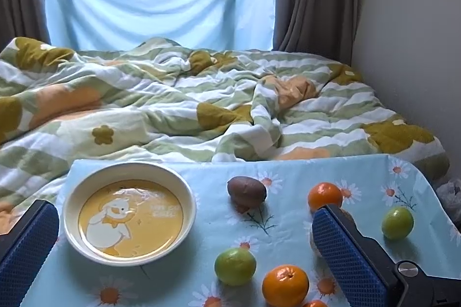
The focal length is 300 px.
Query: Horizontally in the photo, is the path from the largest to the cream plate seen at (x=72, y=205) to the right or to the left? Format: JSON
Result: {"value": "left"}
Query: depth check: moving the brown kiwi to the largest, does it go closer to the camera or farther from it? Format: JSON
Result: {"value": "closer"}
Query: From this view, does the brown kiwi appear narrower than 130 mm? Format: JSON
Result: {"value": true}
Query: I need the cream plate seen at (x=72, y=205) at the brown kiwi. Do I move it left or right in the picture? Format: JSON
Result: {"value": "right"}
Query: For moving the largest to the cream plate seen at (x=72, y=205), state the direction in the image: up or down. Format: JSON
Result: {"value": "up"}
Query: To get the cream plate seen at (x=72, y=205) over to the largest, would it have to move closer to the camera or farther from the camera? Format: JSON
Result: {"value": "closer"}
